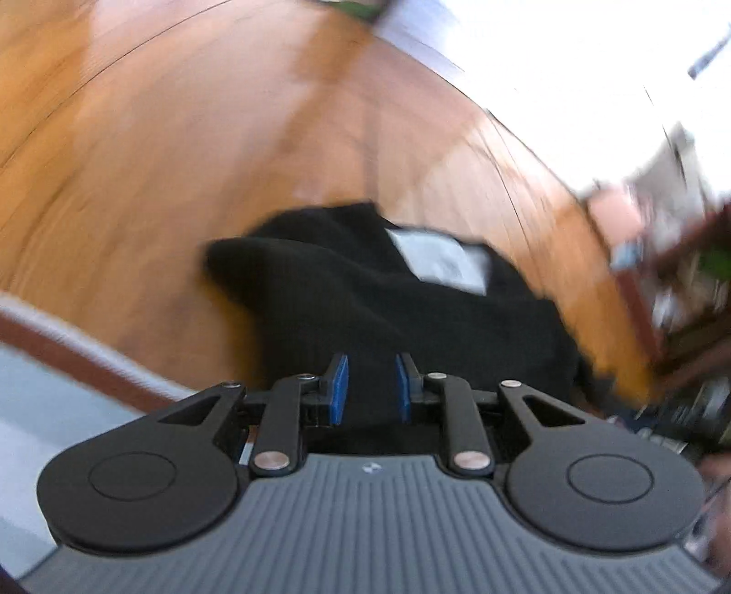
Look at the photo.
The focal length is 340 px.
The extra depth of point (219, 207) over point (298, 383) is 170 millimeters.
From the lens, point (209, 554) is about 38 millimeters away.
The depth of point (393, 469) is 62 millimeters.
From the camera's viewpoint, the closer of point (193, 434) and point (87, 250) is point (193, 434).
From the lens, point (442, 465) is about 63 millimeters away.
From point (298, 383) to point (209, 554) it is 64 millimeters.
